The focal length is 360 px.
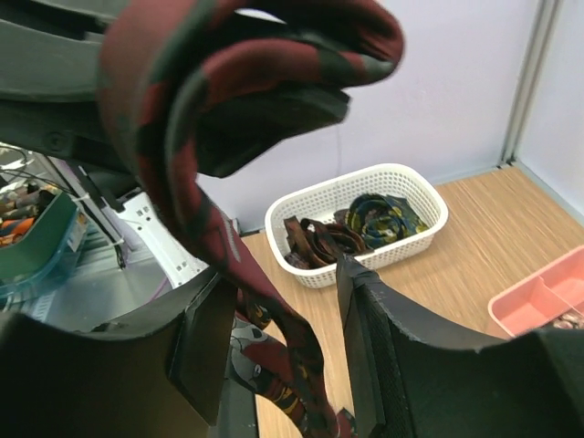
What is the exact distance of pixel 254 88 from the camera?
0.206 ft

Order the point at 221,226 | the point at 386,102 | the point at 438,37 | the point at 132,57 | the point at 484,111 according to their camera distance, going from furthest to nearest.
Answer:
the point at 484,111 > the point at 386,102 > the point at 438,37 > the point at 221,226 > the point at 132,57

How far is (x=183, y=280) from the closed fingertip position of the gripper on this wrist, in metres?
0.429

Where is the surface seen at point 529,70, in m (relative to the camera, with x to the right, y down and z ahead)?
(0.507, -0.318, 0.759)

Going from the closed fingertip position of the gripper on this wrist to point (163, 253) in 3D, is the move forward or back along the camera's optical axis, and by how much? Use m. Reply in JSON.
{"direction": "forward", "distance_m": 0.370}

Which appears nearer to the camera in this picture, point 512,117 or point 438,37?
point 438,37

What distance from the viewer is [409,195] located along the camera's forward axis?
2.680ft

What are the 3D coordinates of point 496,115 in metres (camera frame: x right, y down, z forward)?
(0.483, -0.245, 0.842)

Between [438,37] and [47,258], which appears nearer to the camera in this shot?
[438,37]

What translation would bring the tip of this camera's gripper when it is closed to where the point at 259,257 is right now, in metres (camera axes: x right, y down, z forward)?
(-0.075, 0.072, 0.671)

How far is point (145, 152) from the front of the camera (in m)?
0.061

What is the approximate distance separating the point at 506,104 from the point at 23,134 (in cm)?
95.0

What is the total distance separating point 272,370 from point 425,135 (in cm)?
78.0

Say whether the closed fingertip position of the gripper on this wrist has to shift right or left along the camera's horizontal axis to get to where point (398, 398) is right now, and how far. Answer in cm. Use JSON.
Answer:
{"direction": "right", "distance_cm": 2.3}

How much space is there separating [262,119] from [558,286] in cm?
73.0

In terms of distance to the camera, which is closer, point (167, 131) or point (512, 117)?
point (167, 131)

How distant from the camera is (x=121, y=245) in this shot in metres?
0.884

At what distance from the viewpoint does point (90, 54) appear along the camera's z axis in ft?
0.278

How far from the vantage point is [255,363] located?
0.649 feet

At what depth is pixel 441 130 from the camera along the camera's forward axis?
0.844 meters

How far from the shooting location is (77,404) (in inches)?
1.69

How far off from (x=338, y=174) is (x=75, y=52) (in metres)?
0.820

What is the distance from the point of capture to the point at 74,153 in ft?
0.384

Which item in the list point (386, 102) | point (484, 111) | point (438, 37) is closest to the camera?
point (438, 37)

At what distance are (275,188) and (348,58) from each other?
2.699 feet

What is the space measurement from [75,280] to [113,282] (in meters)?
0.114

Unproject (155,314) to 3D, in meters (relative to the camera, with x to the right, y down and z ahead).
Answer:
(-0.032, 0.022, 0.082)
